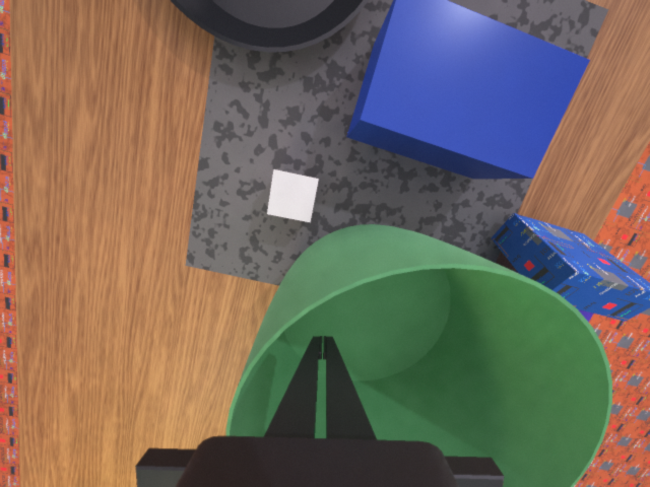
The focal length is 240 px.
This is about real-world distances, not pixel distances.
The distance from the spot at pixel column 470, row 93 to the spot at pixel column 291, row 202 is 0.14 m.
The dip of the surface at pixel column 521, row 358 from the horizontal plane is 89 degrees.
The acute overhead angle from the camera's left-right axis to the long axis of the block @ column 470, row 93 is 16 degrees.
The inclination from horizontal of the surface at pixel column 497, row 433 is 89 degrees.
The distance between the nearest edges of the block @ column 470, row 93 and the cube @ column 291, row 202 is 0.04 m.
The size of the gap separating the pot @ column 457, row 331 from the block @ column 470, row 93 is 0.06 m.
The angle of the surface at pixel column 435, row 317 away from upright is 90 degrees.
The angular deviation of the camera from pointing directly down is 15 degrees.
